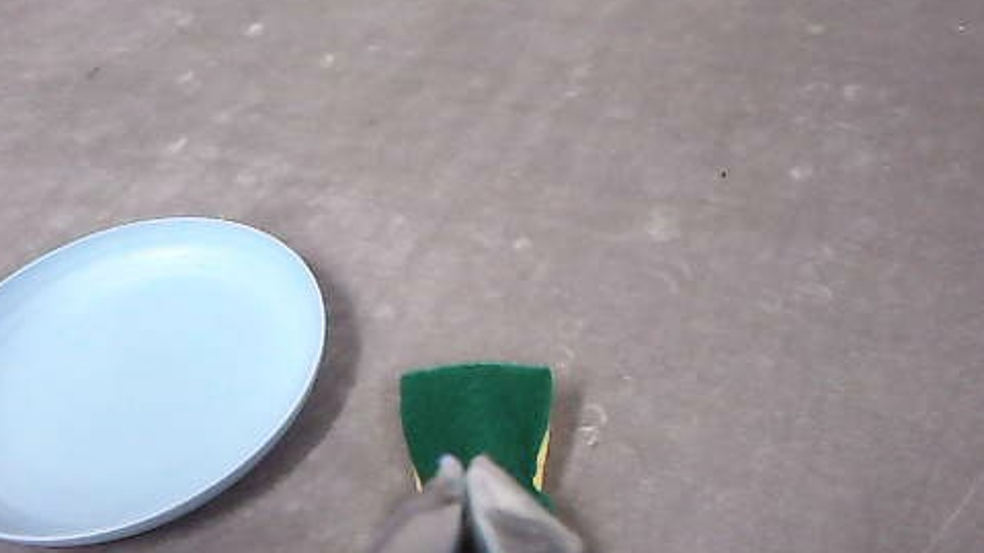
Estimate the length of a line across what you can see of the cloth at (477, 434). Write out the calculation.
True size ≈ 6.3 cm
Edge pixels: (401, 433), (549, 436)
Size in pixels = sqrt((549 - 401)^2 + (436 - 433)^2) = 148 px
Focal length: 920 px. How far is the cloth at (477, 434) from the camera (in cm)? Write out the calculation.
Depth = focal length * true size / size in pixels = 920 * 6.3 / 148 = 39.2 cm
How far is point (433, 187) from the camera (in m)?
0.55
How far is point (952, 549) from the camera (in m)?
0.36
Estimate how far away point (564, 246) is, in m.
0.50
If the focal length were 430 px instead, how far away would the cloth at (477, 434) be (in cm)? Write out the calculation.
Depth = focal length * true size / size in pixels = 430 * 6.3 / 148 = 18.3 cm
